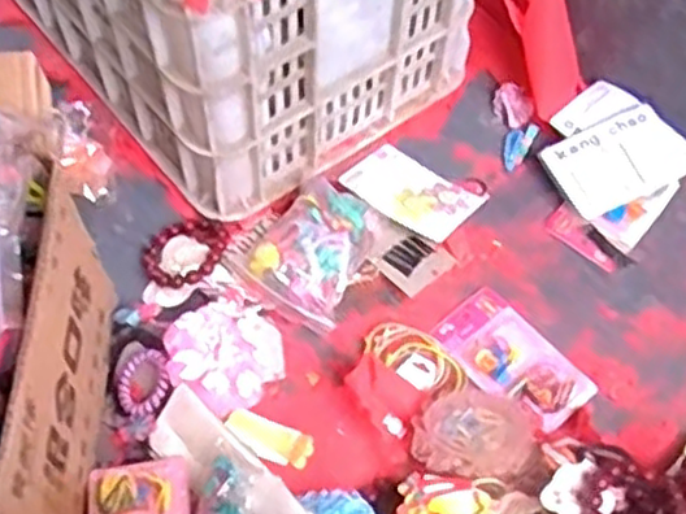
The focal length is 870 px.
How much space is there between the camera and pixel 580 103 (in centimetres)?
92.4

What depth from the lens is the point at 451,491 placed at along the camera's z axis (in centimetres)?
67.7

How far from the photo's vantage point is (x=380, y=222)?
2.742ft

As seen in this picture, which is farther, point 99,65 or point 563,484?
point 99,65

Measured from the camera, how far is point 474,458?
2.324ft

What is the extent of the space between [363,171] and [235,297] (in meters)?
0.20

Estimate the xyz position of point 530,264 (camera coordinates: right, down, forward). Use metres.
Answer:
(0.181, 0.007, 0.847)

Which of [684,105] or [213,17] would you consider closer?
[213,17]

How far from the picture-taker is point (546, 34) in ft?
2.96

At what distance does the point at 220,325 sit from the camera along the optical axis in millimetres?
756

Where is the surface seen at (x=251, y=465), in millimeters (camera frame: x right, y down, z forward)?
(-70, 159, 661)

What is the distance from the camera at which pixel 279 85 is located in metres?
0.76

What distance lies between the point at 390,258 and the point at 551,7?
1.010 feet

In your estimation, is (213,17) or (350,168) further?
(350,168)

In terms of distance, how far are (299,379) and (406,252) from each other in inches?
6.57

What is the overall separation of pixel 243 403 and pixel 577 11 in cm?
51.5

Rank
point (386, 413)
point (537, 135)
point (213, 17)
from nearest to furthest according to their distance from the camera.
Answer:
1. point (213, 17)
2. point (386, 413)
3. point (537, 135)

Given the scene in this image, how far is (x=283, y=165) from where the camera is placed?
85.9 cm

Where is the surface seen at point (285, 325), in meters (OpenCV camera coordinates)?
(-0.053, 0.063, 0.800)

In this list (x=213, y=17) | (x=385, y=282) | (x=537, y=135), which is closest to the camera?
(x=213, y=17)

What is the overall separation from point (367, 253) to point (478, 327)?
0.407ft

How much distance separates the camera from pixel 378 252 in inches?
32.90

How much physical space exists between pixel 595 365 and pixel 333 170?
1.025ft
